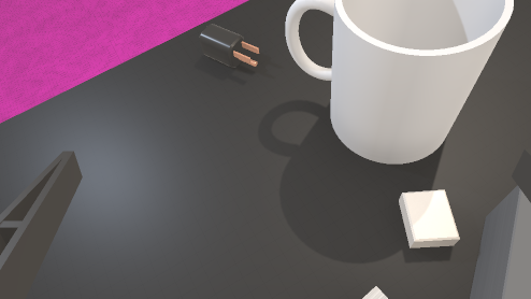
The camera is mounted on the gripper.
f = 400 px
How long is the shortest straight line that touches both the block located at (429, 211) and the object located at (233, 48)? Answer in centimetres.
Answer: 16.3cm
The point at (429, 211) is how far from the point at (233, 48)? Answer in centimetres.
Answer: 20.2cm
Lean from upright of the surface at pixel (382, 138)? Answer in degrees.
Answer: 1 deg
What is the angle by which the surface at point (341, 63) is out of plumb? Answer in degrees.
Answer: 1 deg
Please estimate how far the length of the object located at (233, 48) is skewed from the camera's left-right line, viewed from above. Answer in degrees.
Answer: 34 deg
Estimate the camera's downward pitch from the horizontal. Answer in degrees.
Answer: 60 deg
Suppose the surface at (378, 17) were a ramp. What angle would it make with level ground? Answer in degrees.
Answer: 90 deg
